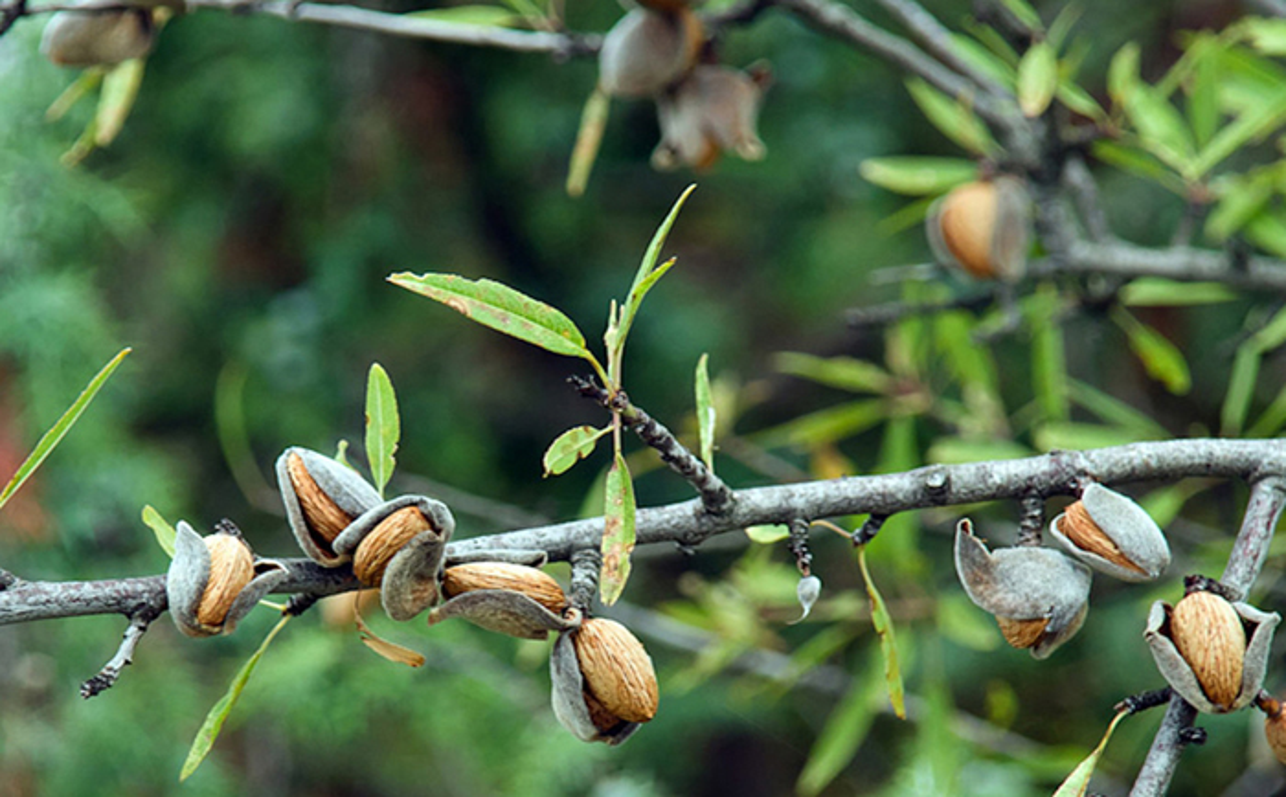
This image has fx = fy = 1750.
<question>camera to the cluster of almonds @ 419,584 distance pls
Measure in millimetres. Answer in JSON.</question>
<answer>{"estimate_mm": 422}</answer>
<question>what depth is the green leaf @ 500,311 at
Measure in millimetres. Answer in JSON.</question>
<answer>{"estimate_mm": 414}</answer>
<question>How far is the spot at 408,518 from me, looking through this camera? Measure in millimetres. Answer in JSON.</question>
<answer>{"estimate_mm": 421}</answer>
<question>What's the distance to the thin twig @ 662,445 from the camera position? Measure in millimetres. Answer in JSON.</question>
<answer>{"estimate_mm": 422}</answer>
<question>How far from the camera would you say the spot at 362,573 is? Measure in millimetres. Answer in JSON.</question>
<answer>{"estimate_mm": 427}</answer>
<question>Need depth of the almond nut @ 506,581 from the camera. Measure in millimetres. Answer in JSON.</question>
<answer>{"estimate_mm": 427}</answer>
